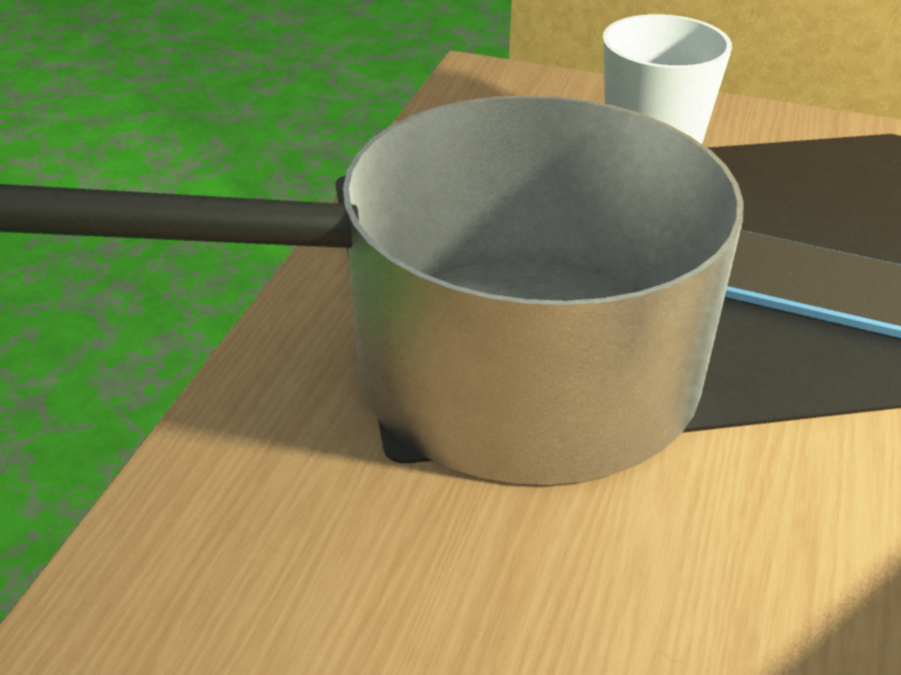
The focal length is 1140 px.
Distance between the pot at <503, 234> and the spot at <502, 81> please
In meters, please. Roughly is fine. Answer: 0.27 meters.
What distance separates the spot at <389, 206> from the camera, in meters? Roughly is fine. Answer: 0.64 meters.
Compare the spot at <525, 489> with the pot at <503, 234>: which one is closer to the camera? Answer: The spot at <525, 489>.
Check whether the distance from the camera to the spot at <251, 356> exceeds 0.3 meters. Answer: Yes.
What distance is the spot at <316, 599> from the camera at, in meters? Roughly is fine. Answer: 0.52 meters.
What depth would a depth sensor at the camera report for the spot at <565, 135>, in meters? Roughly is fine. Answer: 0.66 meters.
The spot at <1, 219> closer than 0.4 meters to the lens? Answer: No.
